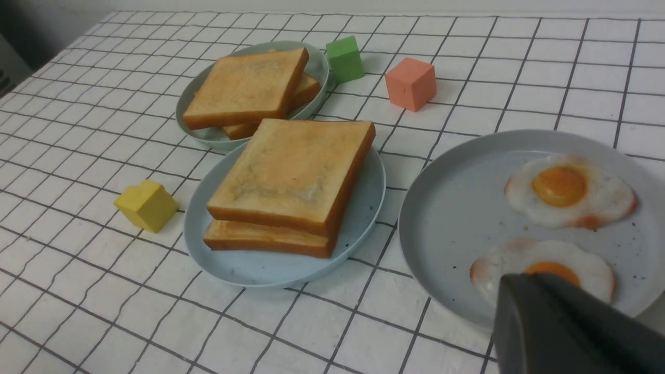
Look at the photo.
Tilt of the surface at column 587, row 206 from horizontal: 7°
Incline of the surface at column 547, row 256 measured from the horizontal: 8°
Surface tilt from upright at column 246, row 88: 89°
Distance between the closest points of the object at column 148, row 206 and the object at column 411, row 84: 23.8 cm
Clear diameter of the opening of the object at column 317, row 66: 17.5 cm
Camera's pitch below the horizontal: 44°
